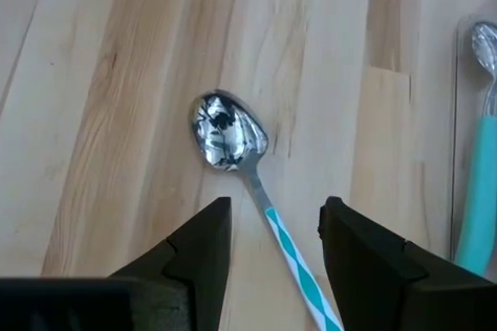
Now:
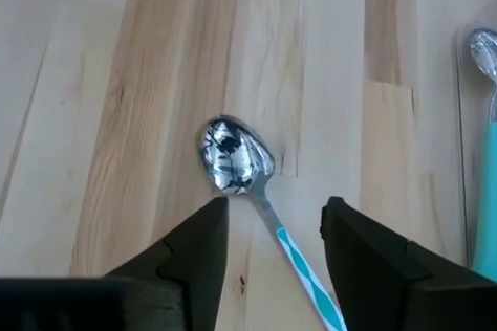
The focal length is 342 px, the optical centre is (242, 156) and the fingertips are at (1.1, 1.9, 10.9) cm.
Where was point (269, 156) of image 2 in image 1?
[263, 135]
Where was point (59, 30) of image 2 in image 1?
out of view
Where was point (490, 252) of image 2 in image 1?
[473, 244]
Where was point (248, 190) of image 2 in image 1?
[240, 167]
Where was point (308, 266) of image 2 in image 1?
[295, 247]
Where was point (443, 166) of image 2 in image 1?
[434, 156]
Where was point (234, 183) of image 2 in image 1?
[225, 161]
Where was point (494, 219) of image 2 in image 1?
[480, 212]
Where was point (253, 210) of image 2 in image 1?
[243, 187]
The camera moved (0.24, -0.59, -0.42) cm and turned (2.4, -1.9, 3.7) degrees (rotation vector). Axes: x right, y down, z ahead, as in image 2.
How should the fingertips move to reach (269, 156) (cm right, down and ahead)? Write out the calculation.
In image 1: (263, 135)
Lens distortion: small
Without the rotation = (263, 135) rotated by (-2.4, 1.9, -3.7) degrees = (273, 148)
Shift in y = 148 − 156 = -8 px, too small to triangulate
Estimated depth ≈ 21.6 cm
Right of the camera = (x − centre x) × depth ÷ focal length = (269 − 242) × 21.6 ÷ 342 = 1.7 cm
Down from the camera = (y − centre y) × depth ÷ focal length = (156 − 156) × 21.6 ÷ 342 = 0.0 cm
From the fingertips = (right, down, depth) − fingertips = (1.7, 0.0, 21.6) − (1.1, 1.9, 10.9) = (0.6, -1.9, 10.7) cm
Would closing now pinch that exact spot? no
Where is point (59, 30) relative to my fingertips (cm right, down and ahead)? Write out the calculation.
In image 1: out of view, so can't triangulate
Estimated depth ≈ 22.7 cm
Right of the camera ≈ -12.4 cm
Down from the camera ≈ -8.4 cm
From the fingertips = (right, down, depth) − fingertips = (-12.4, -8.4, 22.7) − (1.1, 1.9, 10.9) = (-13.5, -10.3, 11.8) cm
Would closing now pinch that exact spot? no
